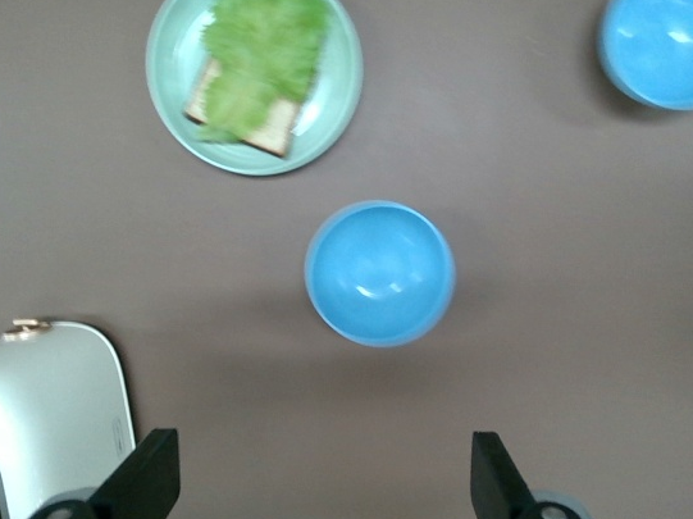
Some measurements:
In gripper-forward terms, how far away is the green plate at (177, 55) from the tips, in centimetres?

33.6 centimeters.

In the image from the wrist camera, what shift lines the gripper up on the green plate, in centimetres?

Left 16.6 centimeters, up 22.6 centimeters.

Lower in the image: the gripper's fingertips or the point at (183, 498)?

The point at (183, 498).

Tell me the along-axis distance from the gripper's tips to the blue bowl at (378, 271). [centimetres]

34.4 centimeters.

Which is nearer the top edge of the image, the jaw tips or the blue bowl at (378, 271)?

The blue bowl at (378, 271).

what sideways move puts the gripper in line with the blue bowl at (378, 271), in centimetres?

Right 3.0 centimeters.

